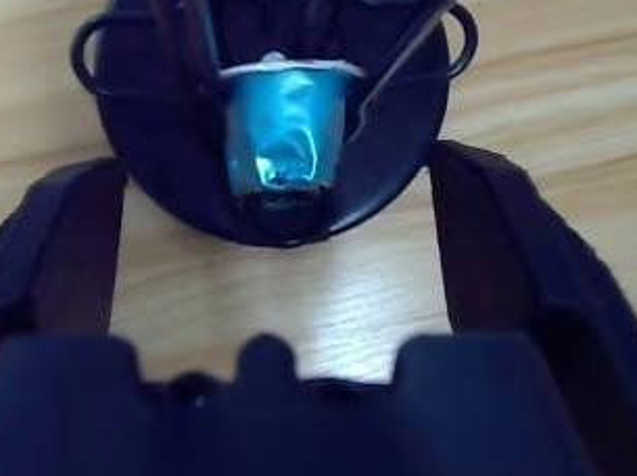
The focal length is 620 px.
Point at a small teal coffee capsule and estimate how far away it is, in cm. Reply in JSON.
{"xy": [285, 103], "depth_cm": 15.5}
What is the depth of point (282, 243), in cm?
18.7
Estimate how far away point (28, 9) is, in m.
0.198
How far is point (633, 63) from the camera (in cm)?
20.3
